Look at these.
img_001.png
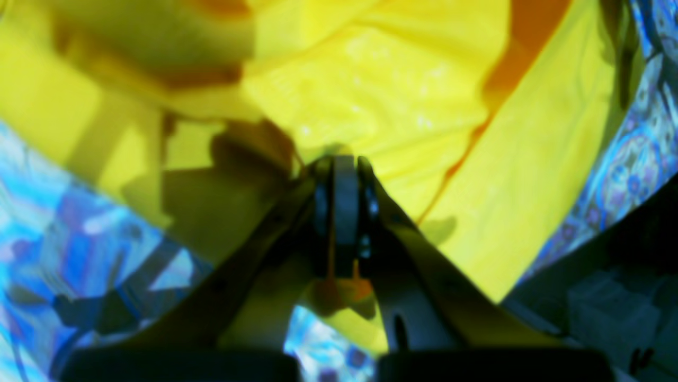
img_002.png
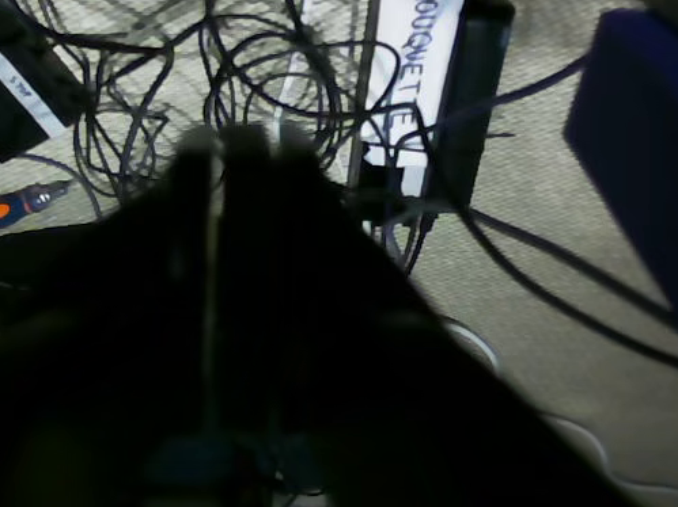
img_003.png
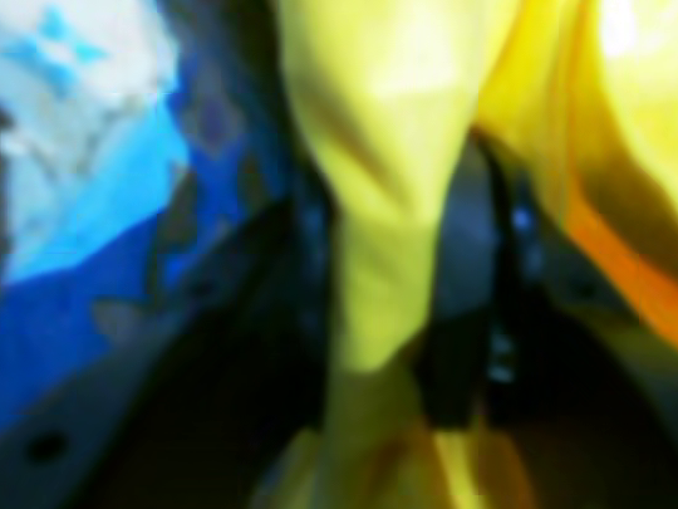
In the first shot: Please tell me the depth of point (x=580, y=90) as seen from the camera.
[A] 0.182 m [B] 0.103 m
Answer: A
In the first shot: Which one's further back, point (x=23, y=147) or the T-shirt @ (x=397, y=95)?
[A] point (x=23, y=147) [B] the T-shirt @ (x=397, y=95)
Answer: B
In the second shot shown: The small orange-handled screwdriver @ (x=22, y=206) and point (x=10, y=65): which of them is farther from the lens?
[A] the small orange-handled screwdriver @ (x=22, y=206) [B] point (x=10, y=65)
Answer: A
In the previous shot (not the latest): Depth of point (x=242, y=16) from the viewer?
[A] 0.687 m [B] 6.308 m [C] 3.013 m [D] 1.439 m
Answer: A
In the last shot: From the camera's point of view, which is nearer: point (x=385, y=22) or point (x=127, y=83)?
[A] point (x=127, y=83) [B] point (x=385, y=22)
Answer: B
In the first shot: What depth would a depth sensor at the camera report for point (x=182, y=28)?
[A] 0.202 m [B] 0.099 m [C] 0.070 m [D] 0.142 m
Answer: B
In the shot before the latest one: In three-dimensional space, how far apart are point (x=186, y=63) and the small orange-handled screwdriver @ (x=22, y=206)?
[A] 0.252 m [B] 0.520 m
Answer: A
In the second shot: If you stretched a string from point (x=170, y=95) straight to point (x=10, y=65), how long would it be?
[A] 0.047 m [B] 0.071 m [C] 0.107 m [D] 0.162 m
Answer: D
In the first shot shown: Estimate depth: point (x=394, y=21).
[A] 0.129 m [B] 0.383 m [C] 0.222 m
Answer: A
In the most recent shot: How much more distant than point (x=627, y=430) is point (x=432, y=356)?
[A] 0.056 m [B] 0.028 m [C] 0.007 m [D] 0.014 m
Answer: B
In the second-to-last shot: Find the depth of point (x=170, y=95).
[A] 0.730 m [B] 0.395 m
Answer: A
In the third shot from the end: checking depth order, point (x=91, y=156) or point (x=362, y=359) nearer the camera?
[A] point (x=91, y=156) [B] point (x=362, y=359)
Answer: A
